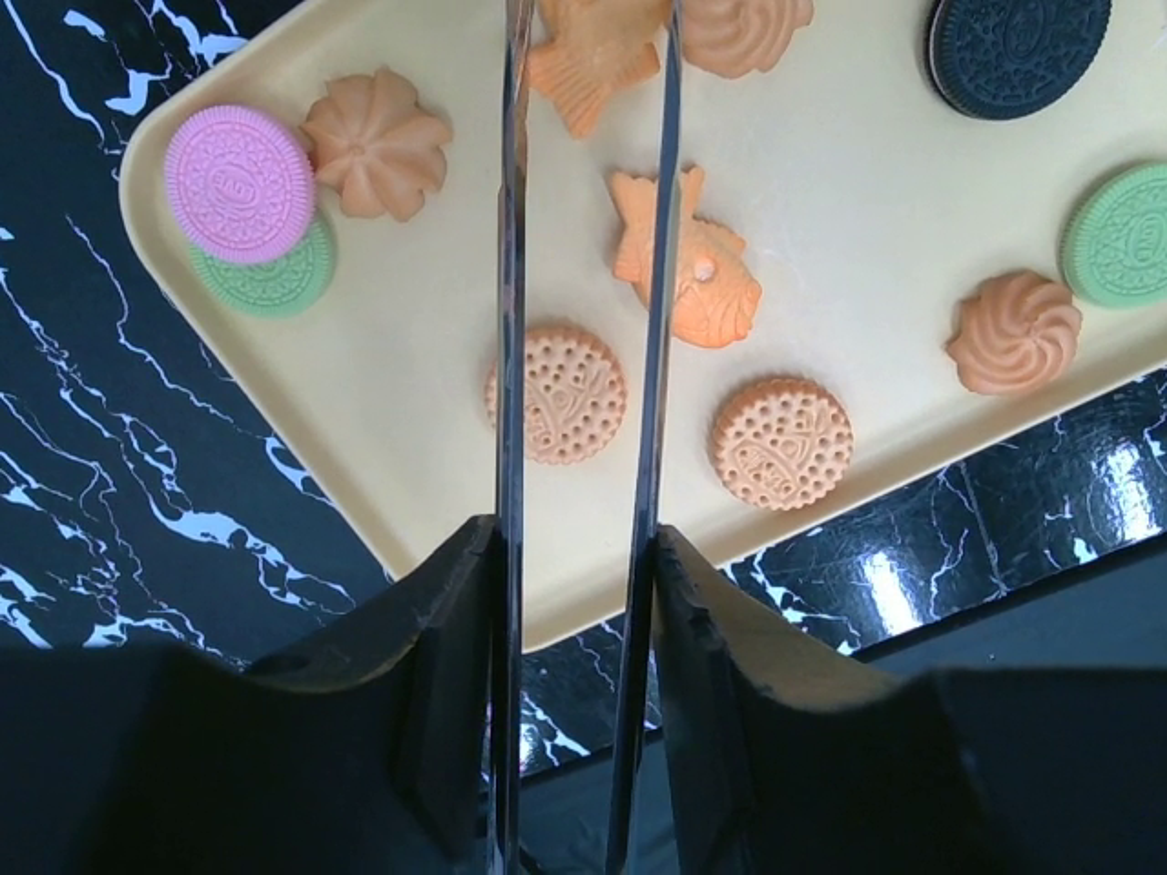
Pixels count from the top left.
camera range to the cookie ... 24.4 centimetres
required jaw opening for the cookie ... 4.9 centimetres
point-to-point distance the cookie near x=781, y=442–the fish-shaped cookie near x=593, y=55 ... 13.4 centimetres
